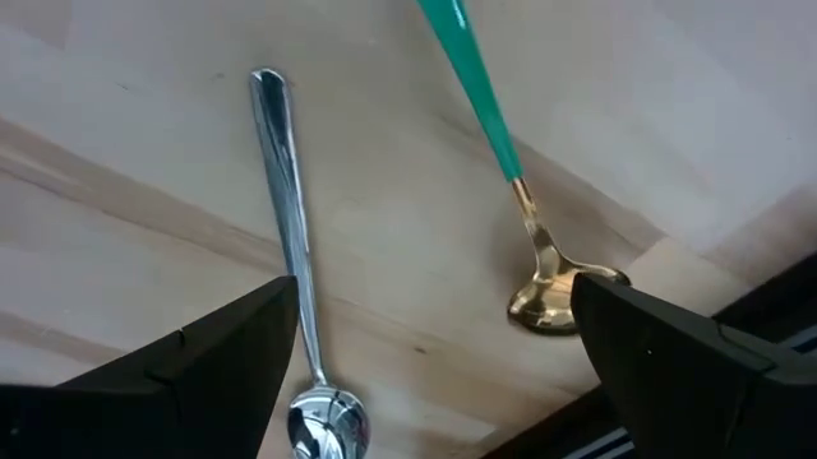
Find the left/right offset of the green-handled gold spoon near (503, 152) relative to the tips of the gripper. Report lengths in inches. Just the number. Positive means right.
+0.7
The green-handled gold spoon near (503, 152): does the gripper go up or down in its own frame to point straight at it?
up
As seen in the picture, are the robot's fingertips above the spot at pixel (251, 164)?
no
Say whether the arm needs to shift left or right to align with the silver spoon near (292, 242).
left
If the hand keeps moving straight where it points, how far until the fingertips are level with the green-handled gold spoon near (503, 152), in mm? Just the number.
26
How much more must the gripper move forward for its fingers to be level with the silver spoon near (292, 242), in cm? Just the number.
3.9
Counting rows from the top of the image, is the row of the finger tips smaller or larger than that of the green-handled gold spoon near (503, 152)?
larger
